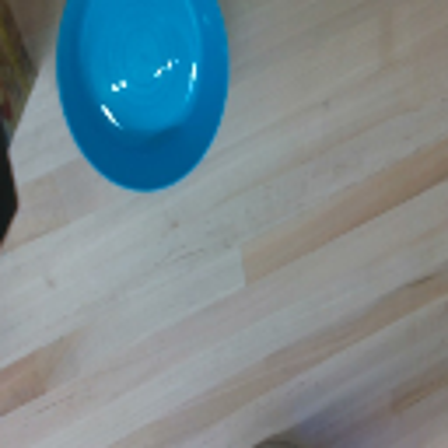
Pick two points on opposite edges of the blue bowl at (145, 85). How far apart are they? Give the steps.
Real size ≈ 13.0 cm
Edges: (61, 96), (225, 96)
Size in the image = 225 - 61 = 164 px
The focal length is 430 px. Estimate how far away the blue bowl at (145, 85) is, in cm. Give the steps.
Depth = focal length × real size / size in the image = 430 × 13.0 / 164 = 34.1 cm
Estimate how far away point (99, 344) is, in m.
0.425
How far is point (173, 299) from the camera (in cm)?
42.7
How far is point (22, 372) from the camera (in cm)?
41.6
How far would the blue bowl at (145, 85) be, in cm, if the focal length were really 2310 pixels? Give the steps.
Depth = focal length × real size / size in the image = 2310 × 13.0 / 164 = 183.1 cm
